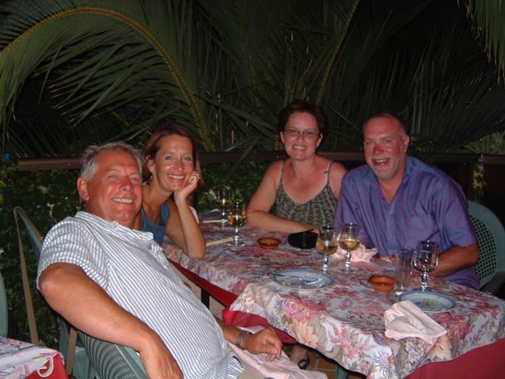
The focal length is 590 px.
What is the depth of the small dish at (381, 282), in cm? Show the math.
Endpoints: (368, 281), (394, 284)
Real size ≈ 10.6 cm
Size in the image = √((394 - 368)² + (284 - 281)²) = 26 px
Depth = focal length × real size / size in the image = 590 × 10.6 / 26 = 240.5 cm
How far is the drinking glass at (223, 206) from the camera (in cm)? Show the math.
Endpoints: (223, 187), (224, 227)
Real size ≈ 22.0 cm
Size in the image = √((224 - 223)² + (227 - 187)²) = 40 px
Depth = focal length × real size / size in the image = 590 × 22.0 / 40 = 324.5 cm
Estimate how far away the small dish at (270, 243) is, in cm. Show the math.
Endpoints: (257, 241), (280, 241)
Real size ≈ 11.9 cm
Size in the image = 280 - 257 = 23 px
Depth = focal length × real size / size in the image = 590 × 11.9 / 23 = 305.3 cm
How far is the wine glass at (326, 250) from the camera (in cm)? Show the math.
Endpoints: (331, 225), (323, 271)
Real size ≈ 20.2 cm
Size in the image = √((331 - 323)² + (271 - 225)²) = 47 px
Depth = focal length × real size / size in the image = 590 × 20.2 / 47 = 253.6 cm
